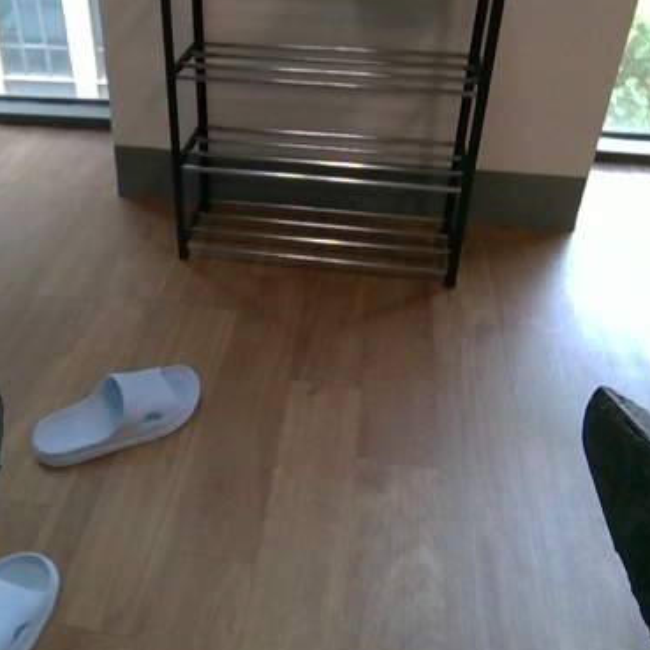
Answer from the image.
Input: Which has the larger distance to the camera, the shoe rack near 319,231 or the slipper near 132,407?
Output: The shoe rack.
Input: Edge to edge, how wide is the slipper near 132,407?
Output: About 9.1 centimetres.
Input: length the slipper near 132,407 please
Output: About 21.5 centimetres.
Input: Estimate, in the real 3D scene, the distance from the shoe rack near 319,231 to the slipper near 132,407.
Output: About 57.8 centimetres.
